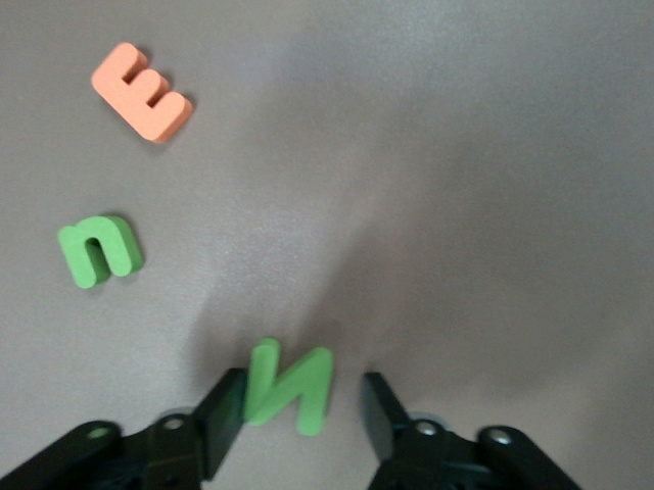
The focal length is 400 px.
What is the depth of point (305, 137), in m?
0.144
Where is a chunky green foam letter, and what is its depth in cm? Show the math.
Position in the image: (305, 380)
Edges: (248, 379), (329, 393)
Apparent size = √((329 - 248)² + (393 - 379)²) = 82 px
Actual size ≈ 3.0 cm
Depth = focal length × actual size / apparent size = 400 × 3.0 / 82 = 14.6 cm
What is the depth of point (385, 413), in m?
0.120
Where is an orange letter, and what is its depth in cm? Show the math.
Position in the image: (133, 89)
Edges: (106, 59), (176, 129)
Apparent size = √((176 - 106)² + (129 - 59)²) = 99 px
Actual size ≈ 3.3 cm
Depth = focal length × actual size / apparent size = 400 × 3.3 / 99 = 13.3 cm
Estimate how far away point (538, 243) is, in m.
0.144
